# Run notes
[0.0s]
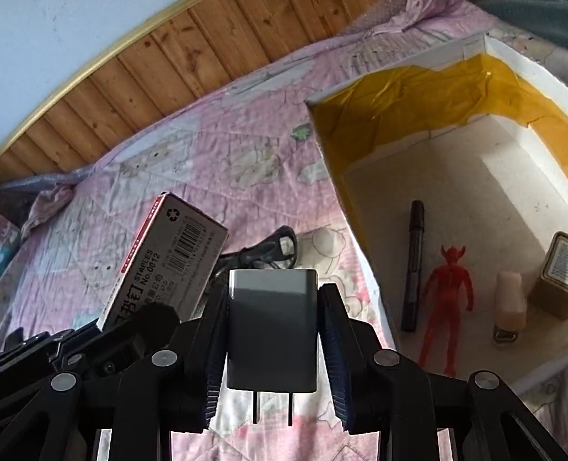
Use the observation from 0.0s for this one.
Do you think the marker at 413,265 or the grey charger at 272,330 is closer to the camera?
The grey charger.
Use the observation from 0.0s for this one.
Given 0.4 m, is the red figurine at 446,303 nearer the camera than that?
Yes.
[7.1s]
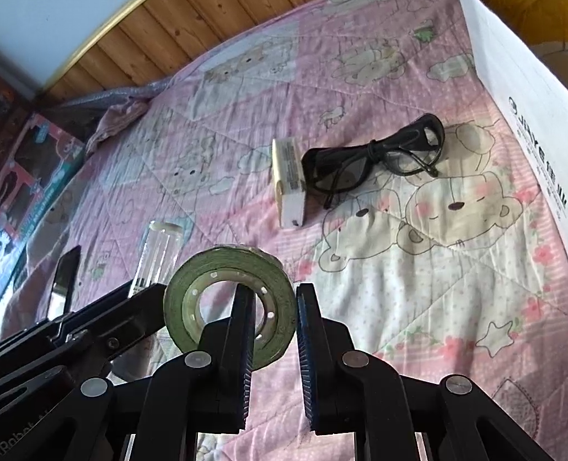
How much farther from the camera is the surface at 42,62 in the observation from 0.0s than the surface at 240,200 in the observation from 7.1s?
0.153 m.
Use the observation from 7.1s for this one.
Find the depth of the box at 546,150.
0.174 m.
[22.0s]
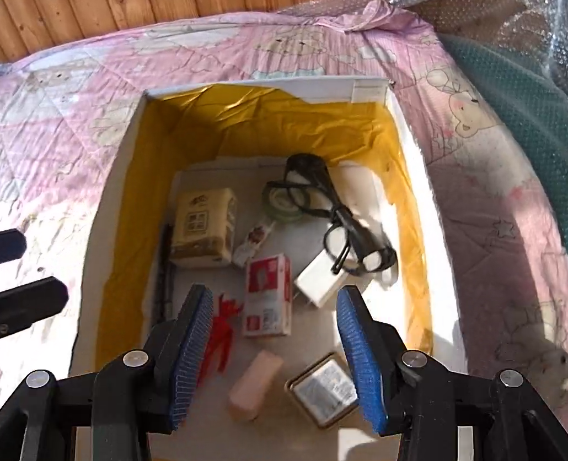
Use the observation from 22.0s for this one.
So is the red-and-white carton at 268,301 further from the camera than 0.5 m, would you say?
No.
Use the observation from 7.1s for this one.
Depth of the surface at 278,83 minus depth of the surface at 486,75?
0.227 m.
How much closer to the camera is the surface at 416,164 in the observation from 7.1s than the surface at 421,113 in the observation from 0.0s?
0.052 m.
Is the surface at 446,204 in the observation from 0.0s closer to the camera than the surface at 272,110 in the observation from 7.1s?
Yes.
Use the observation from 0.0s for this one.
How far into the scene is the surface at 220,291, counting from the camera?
0.116 m.
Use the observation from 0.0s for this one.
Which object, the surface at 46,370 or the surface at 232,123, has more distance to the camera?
The surface at 232,123.
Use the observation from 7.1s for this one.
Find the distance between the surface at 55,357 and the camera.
0.096 m.
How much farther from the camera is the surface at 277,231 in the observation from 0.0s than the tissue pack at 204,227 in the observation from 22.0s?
0.074 m.
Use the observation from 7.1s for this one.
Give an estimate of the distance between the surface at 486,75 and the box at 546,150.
0.129 m.
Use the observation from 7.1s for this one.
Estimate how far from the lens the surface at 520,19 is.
0.226 m.
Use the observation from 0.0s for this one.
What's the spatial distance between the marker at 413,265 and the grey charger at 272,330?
0.222 m.
